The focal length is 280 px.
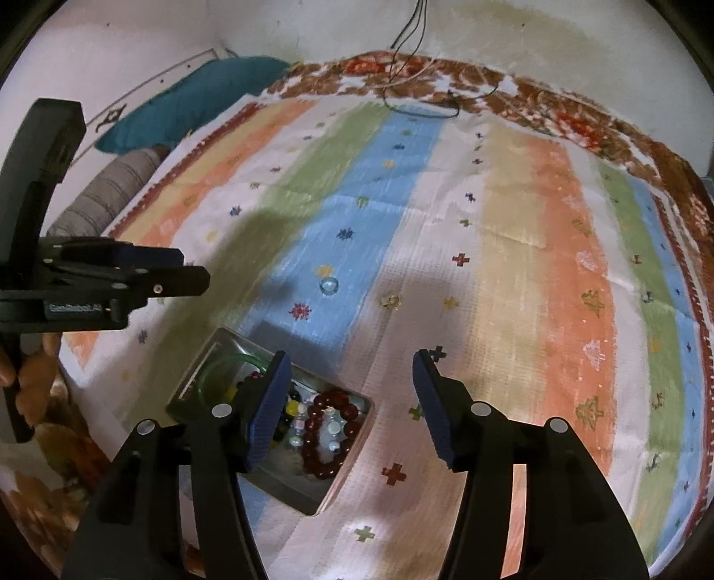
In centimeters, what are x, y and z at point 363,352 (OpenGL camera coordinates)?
(0.7, -5.6, -25.3)

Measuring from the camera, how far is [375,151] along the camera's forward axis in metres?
0.437

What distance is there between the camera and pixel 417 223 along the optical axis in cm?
33.0

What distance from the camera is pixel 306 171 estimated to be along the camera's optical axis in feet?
1.383

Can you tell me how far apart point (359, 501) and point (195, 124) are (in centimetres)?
89.7

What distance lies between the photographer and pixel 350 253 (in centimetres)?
31.8

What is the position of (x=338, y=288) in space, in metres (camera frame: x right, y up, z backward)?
(-0.018, 0.003, -0.293)

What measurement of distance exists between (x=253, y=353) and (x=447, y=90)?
78.5 centimetres

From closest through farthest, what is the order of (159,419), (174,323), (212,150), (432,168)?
(159,419)
(174,323)
(432,168)
(212,150)

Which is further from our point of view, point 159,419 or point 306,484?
point 159,419

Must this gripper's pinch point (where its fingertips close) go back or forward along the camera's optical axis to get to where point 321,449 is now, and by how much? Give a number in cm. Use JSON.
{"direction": "forward", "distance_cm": 6.9}

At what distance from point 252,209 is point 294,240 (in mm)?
107

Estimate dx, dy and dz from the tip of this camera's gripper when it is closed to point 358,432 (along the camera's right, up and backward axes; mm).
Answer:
(0, -59, -39)

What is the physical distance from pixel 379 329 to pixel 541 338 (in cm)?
17.2

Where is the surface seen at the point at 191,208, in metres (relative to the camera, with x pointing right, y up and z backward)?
(-0.291, 0.147, -0.406)

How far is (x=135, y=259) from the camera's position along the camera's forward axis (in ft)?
0.489

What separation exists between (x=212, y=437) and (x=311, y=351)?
0.647ft

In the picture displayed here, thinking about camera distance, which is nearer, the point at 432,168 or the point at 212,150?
the point at 432,168

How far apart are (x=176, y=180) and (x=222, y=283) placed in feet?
1.268

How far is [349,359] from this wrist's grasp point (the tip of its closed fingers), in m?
0.124

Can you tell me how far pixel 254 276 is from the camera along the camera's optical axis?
310mm

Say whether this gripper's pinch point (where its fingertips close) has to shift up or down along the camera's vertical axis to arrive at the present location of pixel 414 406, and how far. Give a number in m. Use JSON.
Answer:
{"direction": "down", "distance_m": 0.062}

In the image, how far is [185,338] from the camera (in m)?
0.266

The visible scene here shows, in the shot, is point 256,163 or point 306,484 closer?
point 306,484

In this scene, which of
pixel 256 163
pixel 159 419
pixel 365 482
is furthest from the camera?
pixel 256 163

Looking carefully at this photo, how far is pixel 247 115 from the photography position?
0.631m

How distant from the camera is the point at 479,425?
6.6 cm
